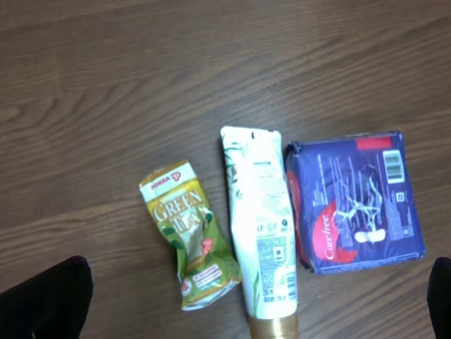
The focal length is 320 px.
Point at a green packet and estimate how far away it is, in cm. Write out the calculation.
Position in the image: (179, 208)
Opposite edges: (167, 167), (215, 301)
Size in pixels = sqrt((215 - 167)^2 + (301 - 167)^2) = 142 px
Actual size ≈ 12.9 cm
Depth = focal length * actual size / size in pixels = 320 * 12.9 / 142 = 29.1 cm
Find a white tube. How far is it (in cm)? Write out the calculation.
Position in the image: (252, 146)
Opposite edges: (232, 234), (293, 228)
Size in pixels = sqrt((293 - 232)^2 + (234 - 228)^2) = 61 px
Actual size ≈ 6.0 cm
Depth = focal length * actual size / size in pixels = 320 * 6.0 / 61 = 31.5 cm
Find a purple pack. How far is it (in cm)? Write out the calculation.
Position in the image: (358, 233)
Opposite edges: (344, 138), (364, 268)
Size in pixels = sqrt((364 - 344)^2 + (268 - 138)^2) = 132 px
Actual size ≈ 12.6 cm
Depth = focal length * actual size / size in pixels = 320 * 12.6 / 132 = 30.5 cm
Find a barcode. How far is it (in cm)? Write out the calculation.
Position in the image: (391, 156)
Opposite edges: (391, 150), (396, 182)
Size in pixels = sqrt((396 - 391)^2 + (182 - 150)^2) = 32 px
Actual size ≈ 3.3 cm
Depth = focal length * actual size / size in pixels = 320 * 3.3 / 32 = 33.0 cm
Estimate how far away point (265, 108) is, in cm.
37.3
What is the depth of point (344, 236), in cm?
30.5
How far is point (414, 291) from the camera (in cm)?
36.3
